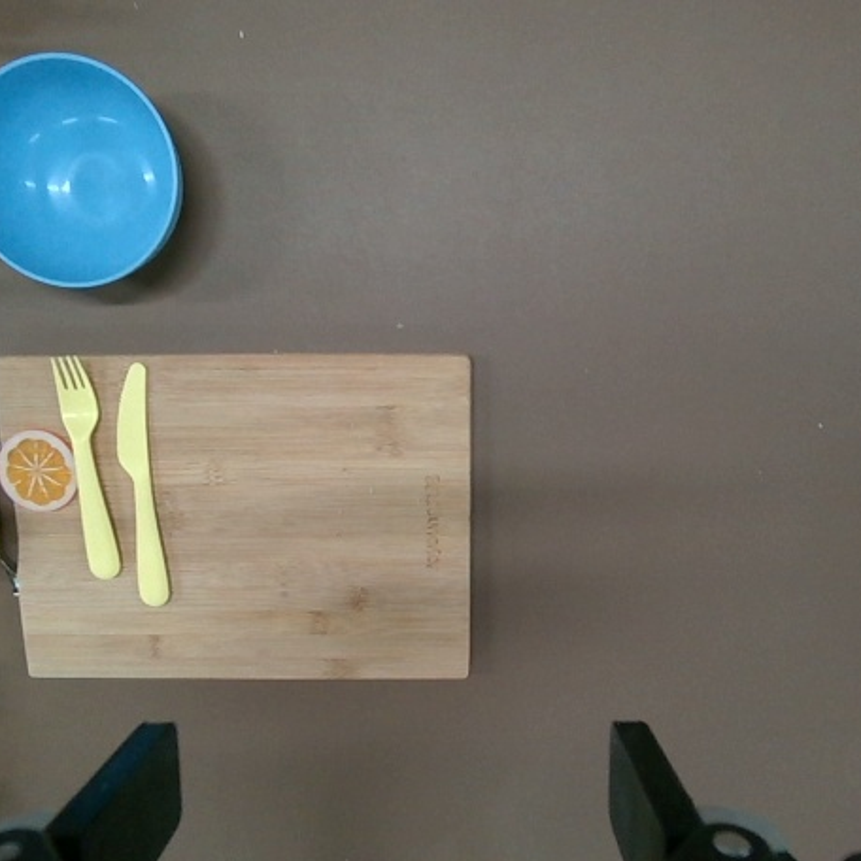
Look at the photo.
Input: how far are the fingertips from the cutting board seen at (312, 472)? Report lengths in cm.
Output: 36.7 cm.
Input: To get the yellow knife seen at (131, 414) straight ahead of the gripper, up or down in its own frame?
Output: Up.
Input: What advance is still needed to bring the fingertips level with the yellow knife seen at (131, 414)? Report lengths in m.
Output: 0.349 m.
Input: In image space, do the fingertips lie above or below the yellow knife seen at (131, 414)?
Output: Below.
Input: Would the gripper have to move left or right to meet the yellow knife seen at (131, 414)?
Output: Left.
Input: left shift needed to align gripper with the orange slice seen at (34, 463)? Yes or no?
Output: Yes.
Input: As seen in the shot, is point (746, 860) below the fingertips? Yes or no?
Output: Yes.
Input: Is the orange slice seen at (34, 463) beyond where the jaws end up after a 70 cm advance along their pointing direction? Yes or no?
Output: No.
